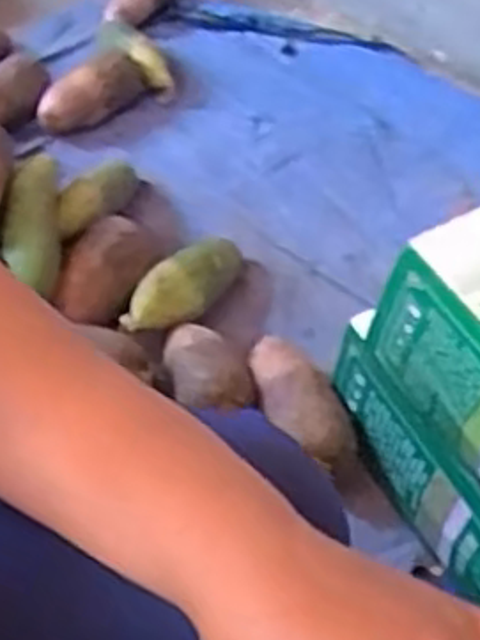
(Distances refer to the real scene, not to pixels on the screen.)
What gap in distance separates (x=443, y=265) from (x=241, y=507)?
460 mm

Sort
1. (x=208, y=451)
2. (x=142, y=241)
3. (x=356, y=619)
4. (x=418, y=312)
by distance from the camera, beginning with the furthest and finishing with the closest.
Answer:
(x=142, y=241) → (x=418, y=312) → (x=208, y=451) → (x=356, y=619)

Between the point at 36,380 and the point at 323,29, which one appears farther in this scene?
the point at 323,29

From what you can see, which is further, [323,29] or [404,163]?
[323,29]

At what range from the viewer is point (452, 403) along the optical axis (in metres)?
0.802

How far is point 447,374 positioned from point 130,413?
46.5 centimetres

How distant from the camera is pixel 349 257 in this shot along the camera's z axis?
3.938ft

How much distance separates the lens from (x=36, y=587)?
40.2 cm

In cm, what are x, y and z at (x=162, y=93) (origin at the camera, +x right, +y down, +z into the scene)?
(-9.8, -28.2, 132.3)

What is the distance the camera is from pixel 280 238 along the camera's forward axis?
1213 millimetres

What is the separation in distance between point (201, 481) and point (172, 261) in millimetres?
703

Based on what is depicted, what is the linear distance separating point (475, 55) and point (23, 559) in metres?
1.201

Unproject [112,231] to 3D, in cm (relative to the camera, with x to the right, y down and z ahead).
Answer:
(-12.9, -8.9, 106.1)

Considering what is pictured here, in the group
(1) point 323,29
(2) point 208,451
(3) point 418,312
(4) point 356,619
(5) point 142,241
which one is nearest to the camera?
(4) point 356,619

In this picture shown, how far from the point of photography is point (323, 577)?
0.356m

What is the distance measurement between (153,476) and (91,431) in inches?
1.05

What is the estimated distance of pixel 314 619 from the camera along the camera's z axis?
1.134 feet

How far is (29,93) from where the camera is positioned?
1.276m

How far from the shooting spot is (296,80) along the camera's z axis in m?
1.415

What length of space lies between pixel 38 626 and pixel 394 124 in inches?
42.60

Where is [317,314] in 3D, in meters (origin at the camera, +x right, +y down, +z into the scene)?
(0.081, -0.005, 1.115)

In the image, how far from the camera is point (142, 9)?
58.68 inches
